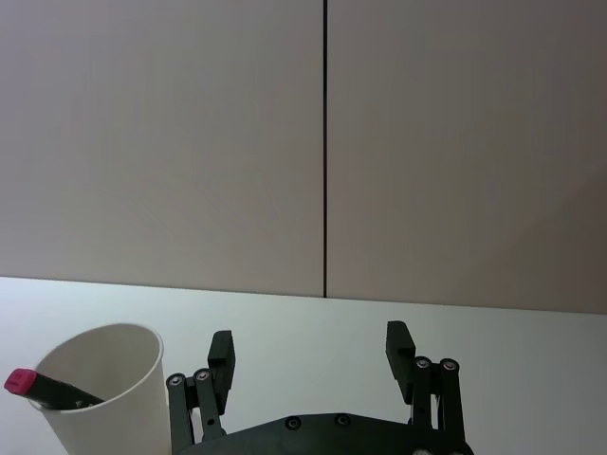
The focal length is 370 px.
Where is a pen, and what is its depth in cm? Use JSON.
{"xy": [30, 384], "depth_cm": 21.8}
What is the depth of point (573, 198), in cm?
42.1
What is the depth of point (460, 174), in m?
0.433
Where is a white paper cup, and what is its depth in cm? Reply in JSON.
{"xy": [112, 360], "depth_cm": 31.4}
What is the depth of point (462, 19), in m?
0.366
